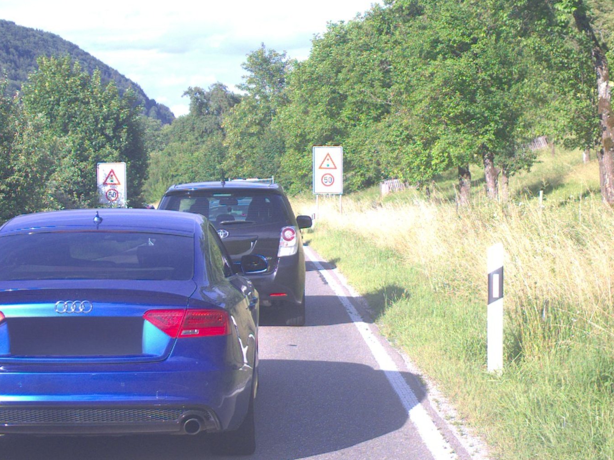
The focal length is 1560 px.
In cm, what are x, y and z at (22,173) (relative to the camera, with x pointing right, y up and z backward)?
(-843, 166, -4590)

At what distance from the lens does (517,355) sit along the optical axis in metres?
12.7

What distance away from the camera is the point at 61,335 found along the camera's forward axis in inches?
311

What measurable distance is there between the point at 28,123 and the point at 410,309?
2860 cm

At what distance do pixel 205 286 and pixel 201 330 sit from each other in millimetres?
340

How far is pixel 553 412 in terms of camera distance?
955 cm

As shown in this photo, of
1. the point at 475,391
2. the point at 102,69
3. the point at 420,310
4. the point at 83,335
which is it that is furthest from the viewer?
the point at 102,69

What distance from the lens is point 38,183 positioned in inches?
1814

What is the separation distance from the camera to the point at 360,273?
27126mm

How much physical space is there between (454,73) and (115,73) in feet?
129

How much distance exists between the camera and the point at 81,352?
7.84m

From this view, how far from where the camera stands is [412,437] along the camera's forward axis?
9.55 meters

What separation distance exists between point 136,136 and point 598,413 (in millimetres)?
66444

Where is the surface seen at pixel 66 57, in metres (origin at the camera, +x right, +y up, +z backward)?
(-11.48, 8.18, -74.12)

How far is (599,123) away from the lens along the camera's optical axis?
86.5ft

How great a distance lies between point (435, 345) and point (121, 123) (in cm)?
6101

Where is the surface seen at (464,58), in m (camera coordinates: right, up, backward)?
(3.96, 4.28, -39.11)

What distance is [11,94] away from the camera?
44.6 m

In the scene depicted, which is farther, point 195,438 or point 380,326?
point 380,326

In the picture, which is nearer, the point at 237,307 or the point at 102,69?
the point at 237,307

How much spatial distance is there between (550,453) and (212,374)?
2.01 meters

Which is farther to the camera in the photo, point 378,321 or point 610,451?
point 378,321

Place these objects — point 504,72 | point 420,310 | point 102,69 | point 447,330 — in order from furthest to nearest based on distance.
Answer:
point 102,69 > point 504,72 > point 420,310 > point 447,330
